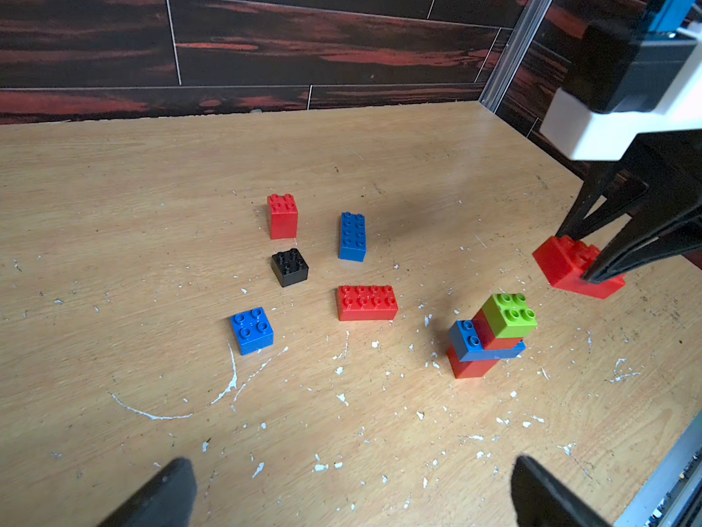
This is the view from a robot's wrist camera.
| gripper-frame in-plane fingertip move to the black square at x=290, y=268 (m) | left 0.057 / down 0.057 |
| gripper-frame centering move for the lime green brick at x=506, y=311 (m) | right 0.139 / down 0.055 |
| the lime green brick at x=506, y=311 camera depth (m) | 0.277 |
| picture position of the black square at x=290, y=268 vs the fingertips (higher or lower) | higher |
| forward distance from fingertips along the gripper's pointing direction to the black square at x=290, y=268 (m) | 0.264 |
